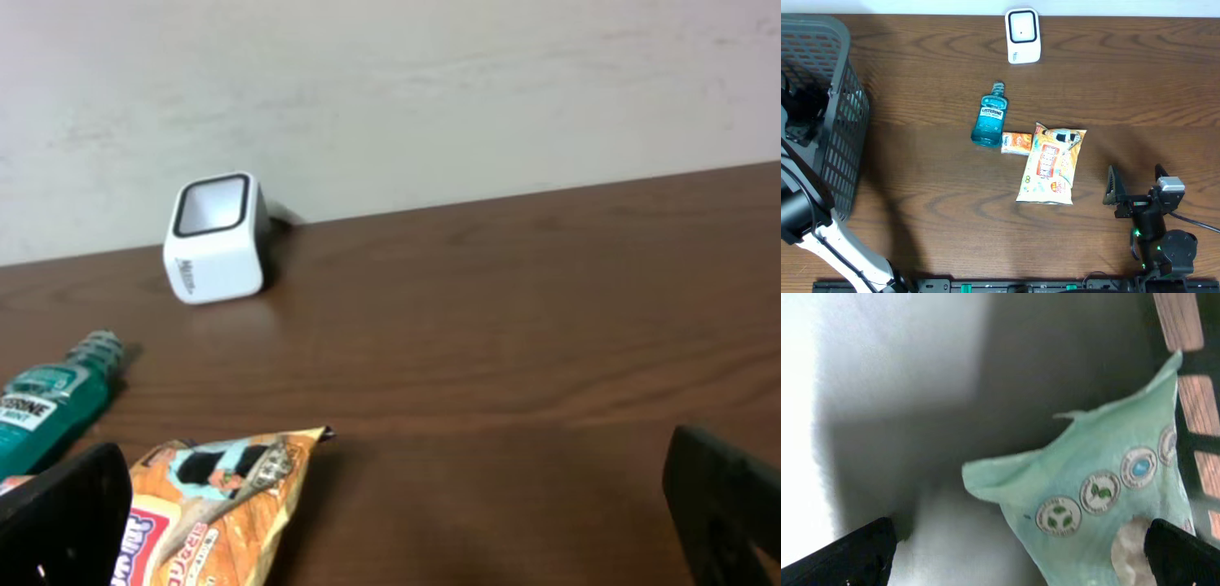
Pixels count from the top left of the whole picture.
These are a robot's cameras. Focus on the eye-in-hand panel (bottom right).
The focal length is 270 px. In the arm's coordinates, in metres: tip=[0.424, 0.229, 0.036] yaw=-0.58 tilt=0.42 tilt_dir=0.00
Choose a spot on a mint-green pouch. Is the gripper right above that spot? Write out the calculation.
Mint-green pouch: pixel (1105, 488)
Going straight down, the gripper lands at: (1015, 533)
Gap right in the picture ≈ 0.025 m
Gap up in the picture ≈ 0.020 m
Picture right, in the arm's axes = (cos(yaw), sin(yaw)) = (cos(-0.58), sin(-0.58)) = (0.836, -0.548)
Picture up, in the arm's axes = (-sin(yaw), cos(yaw)) = (0.548, 0.836)
Move = gap right × picture right + gap up × picture up = 0.025 × (0.836, -0.548) + 0.020 × (0.548, 0.836) = (0.032, 0.003) m
New position = tip + move = (0.424, 0.229) + (0.032, 0.003) = (0.456, 0.232) m
Length of the move = √(0.032² + 0.003²) = 0.032 m
Lined up (within 0.02 m)? 0.032 ≥ 0.02, so no
